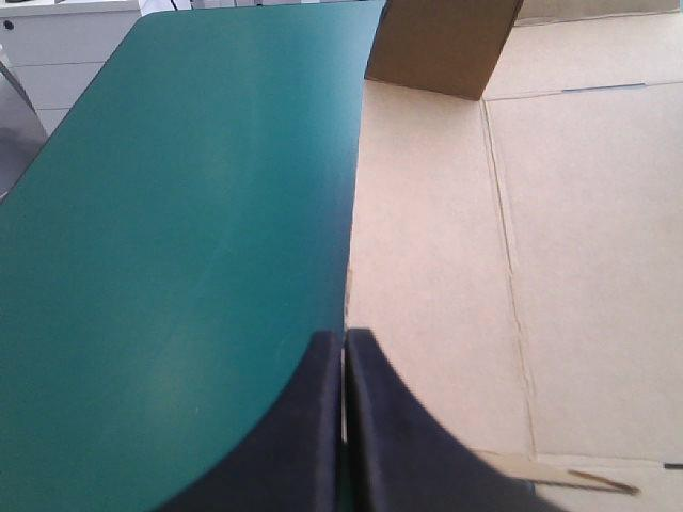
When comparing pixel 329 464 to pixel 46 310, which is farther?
pixel 46 310

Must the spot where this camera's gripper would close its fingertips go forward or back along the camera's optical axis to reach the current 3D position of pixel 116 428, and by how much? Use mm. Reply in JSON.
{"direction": "forward", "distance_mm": 165}

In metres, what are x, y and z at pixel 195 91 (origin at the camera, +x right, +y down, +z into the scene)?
(-0.143, -0.141, 0.538)

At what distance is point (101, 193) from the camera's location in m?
0.428

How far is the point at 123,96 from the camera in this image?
1.758 ft

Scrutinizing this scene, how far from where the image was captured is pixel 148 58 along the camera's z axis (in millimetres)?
593

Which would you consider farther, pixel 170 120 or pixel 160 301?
pixel 170 120

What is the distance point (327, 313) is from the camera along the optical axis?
0.330m

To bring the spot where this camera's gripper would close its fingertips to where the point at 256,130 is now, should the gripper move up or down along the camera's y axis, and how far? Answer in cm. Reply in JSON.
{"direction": "up", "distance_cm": 12.2}

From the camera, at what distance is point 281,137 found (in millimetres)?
472

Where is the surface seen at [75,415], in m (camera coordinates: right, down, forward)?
(-0.143, 0.102, 0.291)

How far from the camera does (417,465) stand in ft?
0.221

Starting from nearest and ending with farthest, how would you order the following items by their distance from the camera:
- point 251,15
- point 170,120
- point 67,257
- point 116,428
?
point 116,428 → point 67,257 → point 170,120 → point 251,15

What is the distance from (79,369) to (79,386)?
1.2 cm

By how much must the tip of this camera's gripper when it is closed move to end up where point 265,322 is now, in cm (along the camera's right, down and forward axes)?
(-4.6, 2.6, 20.8)

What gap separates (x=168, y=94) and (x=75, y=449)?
0.362 meters

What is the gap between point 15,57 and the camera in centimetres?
118.4

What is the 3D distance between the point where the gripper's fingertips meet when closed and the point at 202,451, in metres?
0.187

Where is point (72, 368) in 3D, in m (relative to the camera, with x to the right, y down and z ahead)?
(-0.156, 0.082, 0.313)

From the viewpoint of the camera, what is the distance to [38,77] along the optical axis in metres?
1.220

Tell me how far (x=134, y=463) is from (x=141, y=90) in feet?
1.281

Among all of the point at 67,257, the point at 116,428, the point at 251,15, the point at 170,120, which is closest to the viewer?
the point at 116,428

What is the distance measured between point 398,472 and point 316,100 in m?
0.473

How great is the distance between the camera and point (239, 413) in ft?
0.938

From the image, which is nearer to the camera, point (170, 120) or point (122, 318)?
point (122, 318)

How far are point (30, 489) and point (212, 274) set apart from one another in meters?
0.153
